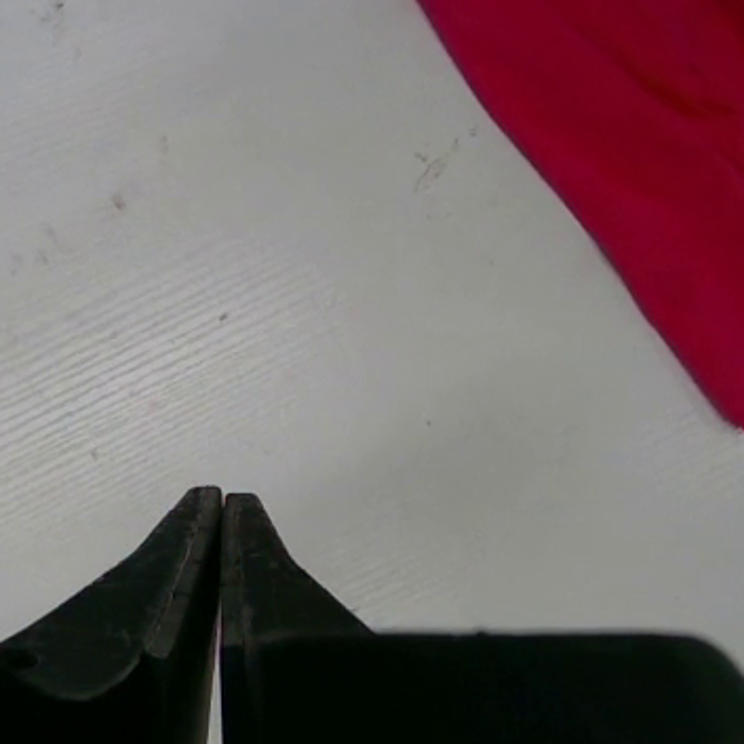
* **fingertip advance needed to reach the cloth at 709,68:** 25 centimeters
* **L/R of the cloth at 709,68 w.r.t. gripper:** right
